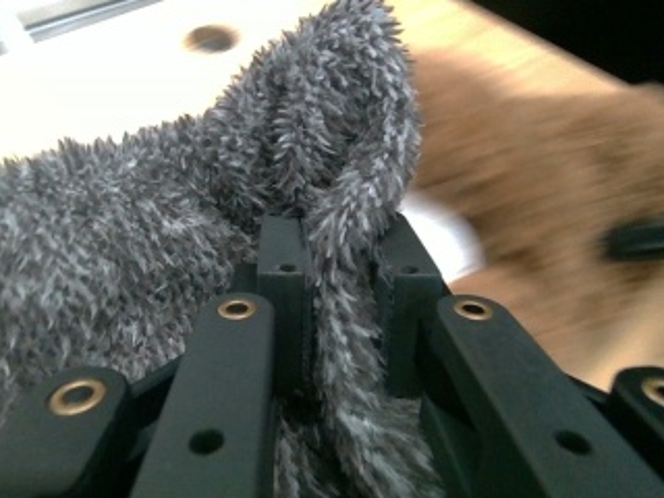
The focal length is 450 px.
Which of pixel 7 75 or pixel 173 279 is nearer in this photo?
pixel 173 279

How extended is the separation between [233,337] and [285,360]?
0.020 meters

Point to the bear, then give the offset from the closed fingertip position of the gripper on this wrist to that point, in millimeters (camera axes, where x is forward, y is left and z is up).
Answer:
(567, 196), offset (106, -110, 20)

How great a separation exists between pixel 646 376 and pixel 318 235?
60mm

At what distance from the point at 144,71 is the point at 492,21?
0.343m

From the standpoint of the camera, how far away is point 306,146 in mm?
113

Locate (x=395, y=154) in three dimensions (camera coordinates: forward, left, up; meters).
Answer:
(0.100, -0.014, 0.021)

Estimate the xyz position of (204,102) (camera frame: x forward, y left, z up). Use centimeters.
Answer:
(35.6, 10.3, 11.8)

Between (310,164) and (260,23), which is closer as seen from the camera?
(310,164)

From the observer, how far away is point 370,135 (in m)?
0.105

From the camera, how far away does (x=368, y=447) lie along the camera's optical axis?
0.252 ft

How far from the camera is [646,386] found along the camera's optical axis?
0.209 feet

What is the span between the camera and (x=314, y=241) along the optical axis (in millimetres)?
97

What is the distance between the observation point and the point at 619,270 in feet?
0.751

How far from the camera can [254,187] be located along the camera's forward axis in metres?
0.132

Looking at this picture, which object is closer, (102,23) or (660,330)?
(660,330)

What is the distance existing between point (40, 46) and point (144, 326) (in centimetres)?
38.0

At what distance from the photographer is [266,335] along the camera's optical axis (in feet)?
0.230
